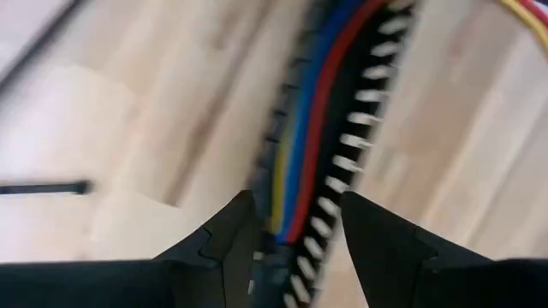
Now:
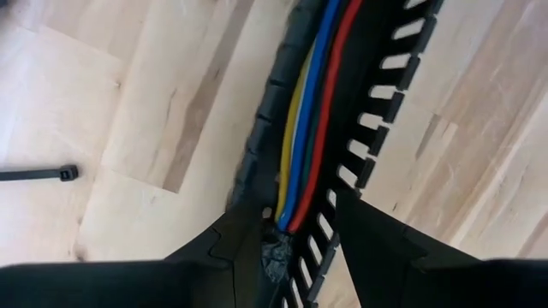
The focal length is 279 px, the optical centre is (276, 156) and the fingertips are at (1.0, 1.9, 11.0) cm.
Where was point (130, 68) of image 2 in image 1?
[146, 101]
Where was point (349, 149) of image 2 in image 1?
[327, 184]
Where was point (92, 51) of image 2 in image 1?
[114, 86]
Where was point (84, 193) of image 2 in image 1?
[94, 206]
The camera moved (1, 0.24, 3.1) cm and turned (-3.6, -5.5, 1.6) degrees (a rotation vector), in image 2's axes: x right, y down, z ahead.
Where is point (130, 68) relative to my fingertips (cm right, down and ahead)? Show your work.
Match in image 1: (146, 101)
Lens distortion: small
With the camera's turn undone = (146, 101) rotated by (3.6, 5.5, -1.6) degrees = (174, 88)
Disparity in x = 174 - 130 = 44 px
Pixels from centre = 174 - 276 = -102 px
Depth = (focal length * move right - pixels from centre * move ahead) / disparity = (279 * 1 - (-102) * 3.1) / 44 = (279 - (-316.2)) / 44 = 595.2 / 44 = 13.5 cm
Right of the camera = (x - centre x) * depth / focal length = (130 - 276) * 13.5 / 279 = -7.1 cm
Down from the camera = (y - centre y) * depth / focal length = (68 - 156) * 13.5 / 279 = -4.3 cm
Offset = (right, down, depth) - fingertips = (-7.1, -4.3, 13.5) - (1.0, 1.9, 11.0) = (-8.1, -6.2, 2.5) cm
Between the fingers? no
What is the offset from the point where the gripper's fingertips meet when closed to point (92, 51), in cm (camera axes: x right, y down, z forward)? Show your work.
Match in image 1: (114, 86)
Lens distortion: small
With the camera's turn undone = (114, 86) rotated by (3.6, 5.5, -1.6) degrees = (144, 75)
Disparity in x = 144 - 92 = 52 px
Pixels from centre = 144 - 276 = -132 px
Depth = (focal length * move right - pixels from centre * move ahead) / disparity = (279 * 1 - (-132) * 3.1) / 52 = (279 - (-409.2)) / 52 = 688.2 / 52 = 13.2 cm
Right of the camera ~ -8.8 cm
Down from the camera ~ -5.1 cm
Offset = (right, down, depth) - fingertips = (-8.8, -5.1, 13.2) - (1.0, 1.9, 11.0) = (-9.8, -7.0, 2.2) cm
Between the fingers? no
